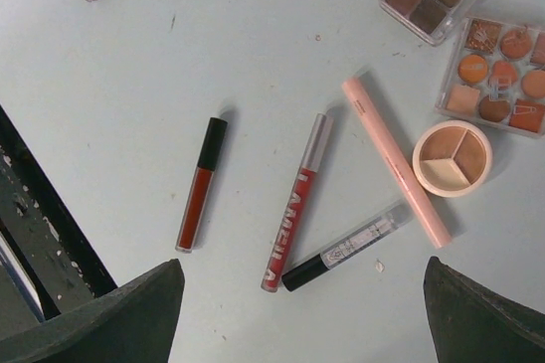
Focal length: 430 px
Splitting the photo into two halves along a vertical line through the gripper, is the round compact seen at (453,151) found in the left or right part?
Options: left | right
right
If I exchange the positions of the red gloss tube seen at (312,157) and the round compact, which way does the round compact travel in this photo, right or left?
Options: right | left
left
